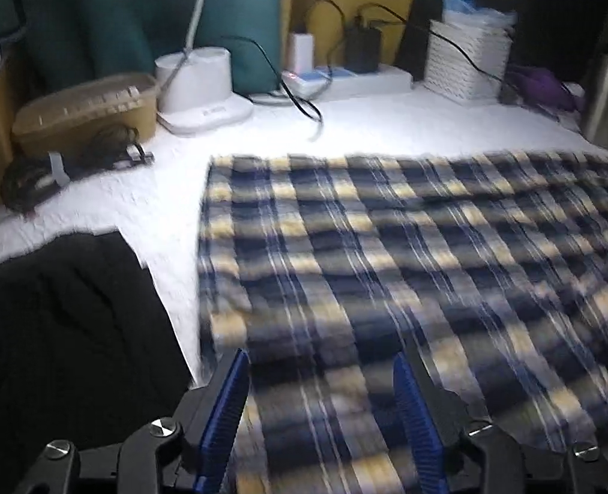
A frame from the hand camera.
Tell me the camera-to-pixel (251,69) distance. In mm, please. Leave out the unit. 423
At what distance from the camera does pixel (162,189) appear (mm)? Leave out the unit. 285
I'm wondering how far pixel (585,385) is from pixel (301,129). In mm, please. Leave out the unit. 344
